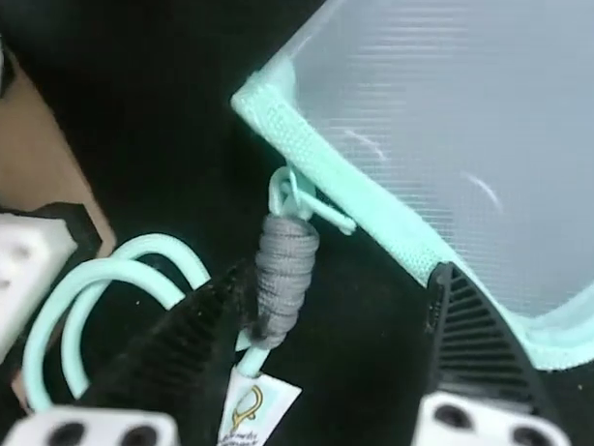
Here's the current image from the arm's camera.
Find the distance between the brown board located at <36, 175> and the camera. Give it in millimeters. A rough figure will do. 128 mm
What's the camera depth reading for pixel <384, 44>? Give it in millimeters. A rough figure will do. 119 mm
How far is pixel <591, 293> from where the picture was taken? Give it in millimeters. A rough figure will do. 129 mm
How far apart, point to point, are pixel <591, 293> and pixel <302, 368>? Give it in millimeters. A rough figure will do. 91 mm
does the camera sit more than 200 mm from pixel <302, 368>
Answer yes or no. no
